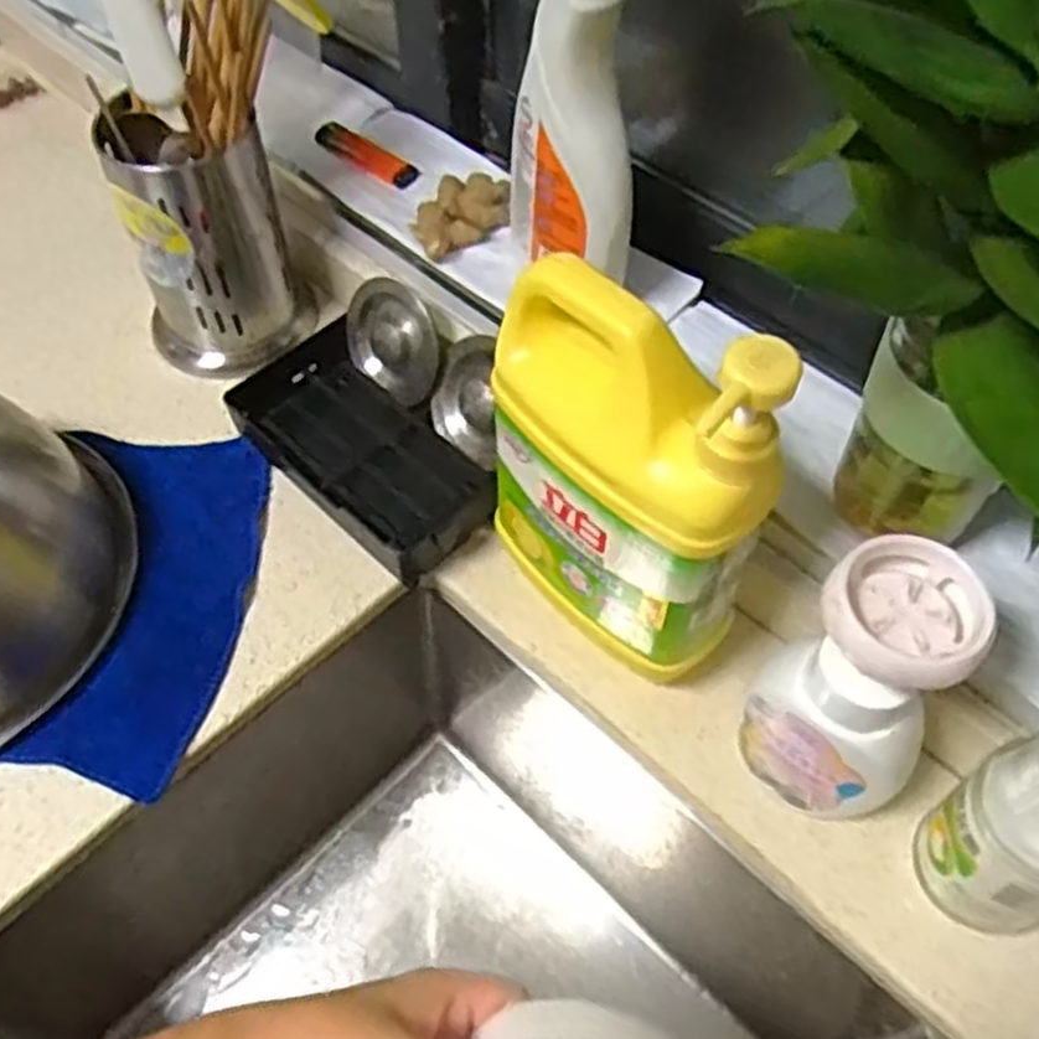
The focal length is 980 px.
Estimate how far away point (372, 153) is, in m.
0.70
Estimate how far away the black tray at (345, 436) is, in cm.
64.0
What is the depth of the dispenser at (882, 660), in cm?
46.5
